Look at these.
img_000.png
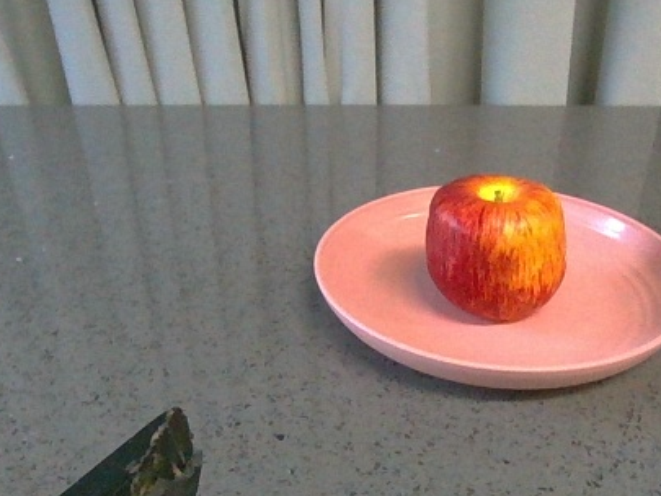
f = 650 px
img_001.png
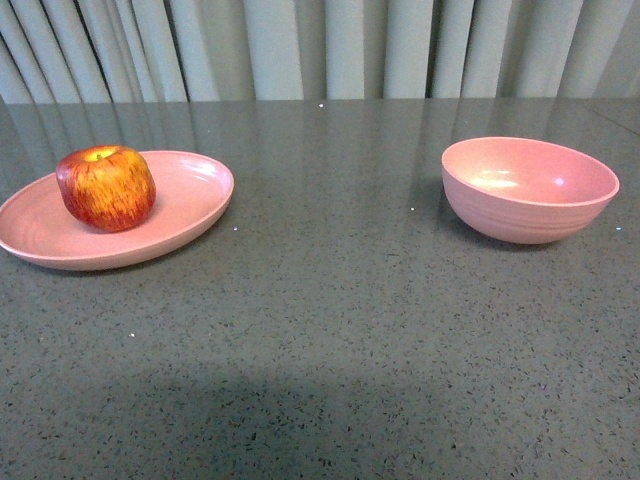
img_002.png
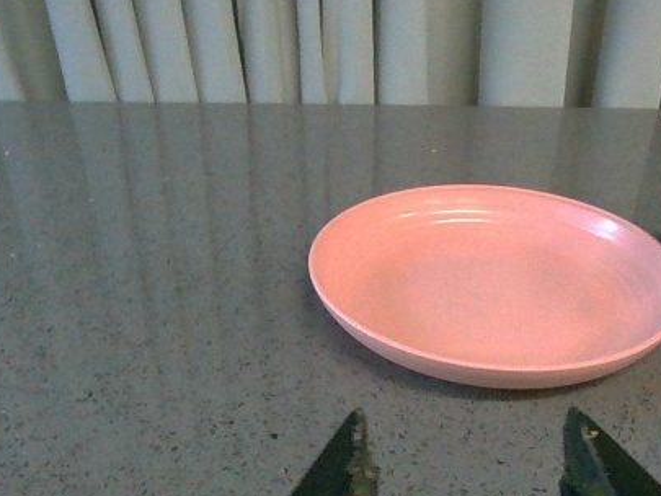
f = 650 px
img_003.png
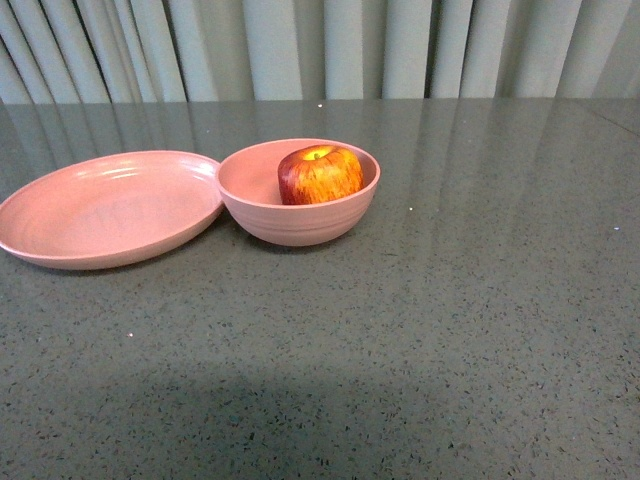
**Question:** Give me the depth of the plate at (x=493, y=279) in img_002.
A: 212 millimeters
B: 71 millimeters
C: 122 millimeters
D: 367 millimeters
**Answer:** D

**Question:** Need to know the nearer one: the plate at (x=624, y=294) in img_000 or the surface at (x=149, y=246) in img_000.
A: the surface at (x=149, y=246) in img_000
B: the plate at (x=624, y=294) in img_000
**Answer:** B

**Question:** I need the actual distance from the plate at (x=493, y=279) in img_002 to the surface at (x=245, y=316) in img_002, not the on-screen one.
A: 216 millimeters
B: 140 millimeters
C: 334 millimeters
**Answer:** B

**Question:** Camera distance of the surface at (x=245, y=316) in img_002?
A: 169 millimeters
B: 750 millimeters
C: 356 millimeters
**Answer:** C

